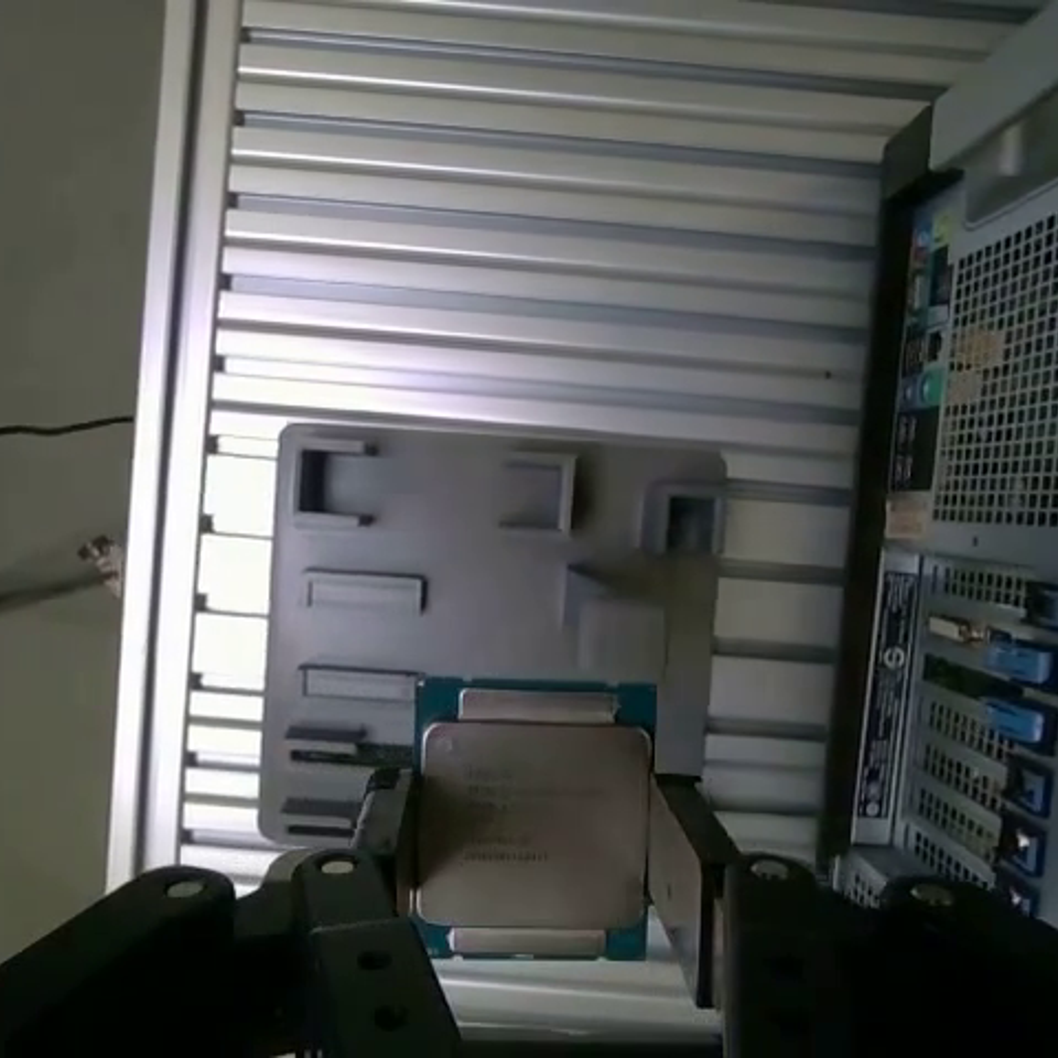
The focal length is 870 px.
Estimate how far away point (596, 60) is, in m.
0.421
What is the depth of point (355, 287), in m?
0.428
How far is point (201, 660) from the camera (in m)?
0.437
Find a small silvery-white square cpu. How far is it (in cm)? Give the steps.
Location: (534, 810)
Edges: (530, 929), (536, 724)
Size in the image = √((536 − 530)² + (929 − 724)²) = 205 px
Real size ≈ 3.8 cm
Depth = focal length × real size / size in the image = 870 × 3.8 / 205 = 16.1 cm
